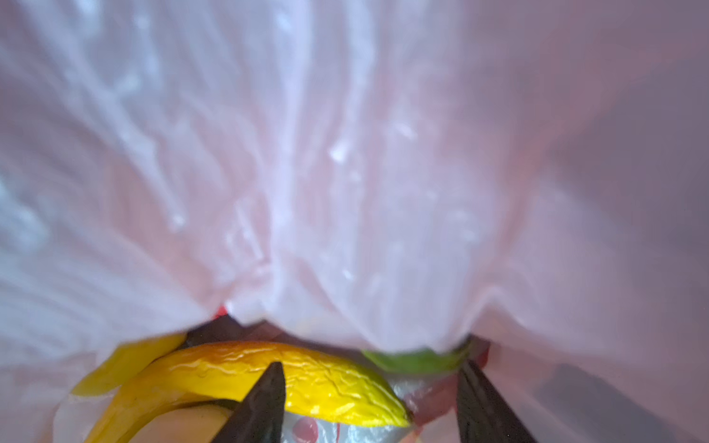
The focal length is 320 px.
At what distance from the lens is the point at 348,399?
14.5 centimetres

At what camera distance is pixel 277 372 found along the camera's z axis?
0.091 m

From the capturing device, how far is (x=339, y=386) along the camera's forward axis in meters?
0.145

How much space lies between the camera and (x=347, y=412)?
0.145 metres

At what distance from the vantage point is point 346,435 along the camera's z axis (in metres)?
0.161

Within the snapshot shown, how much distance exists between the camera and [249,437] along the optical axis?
0.072 metres

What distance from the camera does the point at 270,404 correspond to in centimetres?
8.3

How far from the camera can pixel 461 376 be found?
3.40 inches
